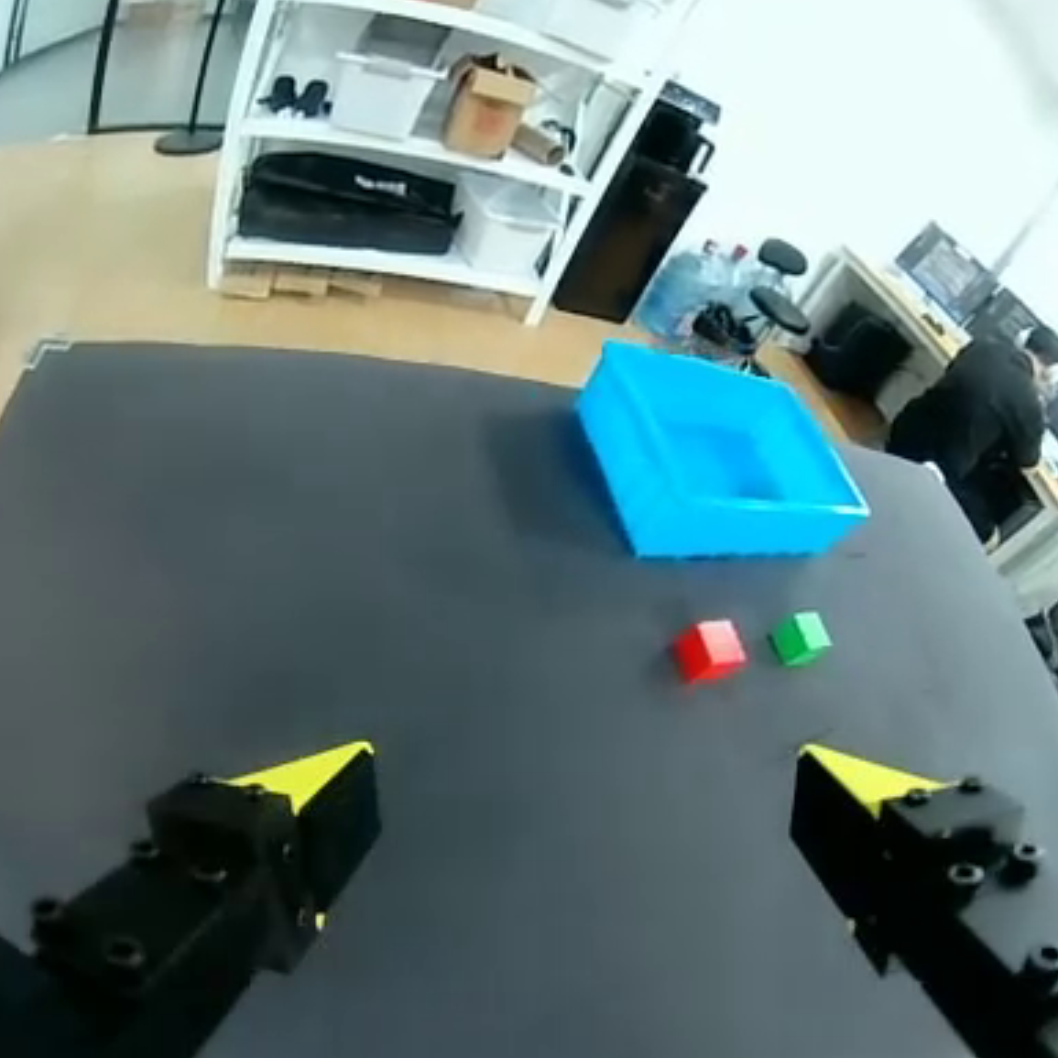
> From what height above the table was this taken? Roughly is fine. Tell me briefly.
The camera is 28cm above the table.
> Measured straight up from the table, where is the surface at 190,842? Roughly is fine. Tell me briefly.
Relative to the table, the height of the surface at 190,842 is 19cm.
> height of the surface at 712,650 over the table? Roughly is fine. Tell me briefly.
Measured up from the table, the surface at 712,650 is at 3cm.
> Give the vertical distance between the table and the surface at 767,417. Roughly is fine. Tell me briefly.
Measured up from the table, the surface at 767,417 is at 4cm.
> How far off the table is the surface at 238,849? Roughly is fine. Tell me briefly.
Relative to the table, the height of the surface at 238,849 is 19cm.
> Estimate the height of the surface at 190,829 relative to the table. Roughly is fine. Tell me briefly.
Measured up from the table, the surface at 190,829 is at 19cm.
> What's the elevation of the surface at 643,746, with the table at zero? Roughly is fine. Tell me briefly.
Measured up from the table, the surface at 643,746 is at 0cm.
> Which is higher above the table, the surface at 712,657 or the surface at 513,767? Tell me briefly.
Of the surface at 712,657 and the surface at 513,767, the surface at 712,657 is higher.
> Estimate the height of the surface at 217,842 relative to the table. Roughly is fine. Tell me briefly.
Relative to the table, the height of the surface at 217,842 is 19cm.
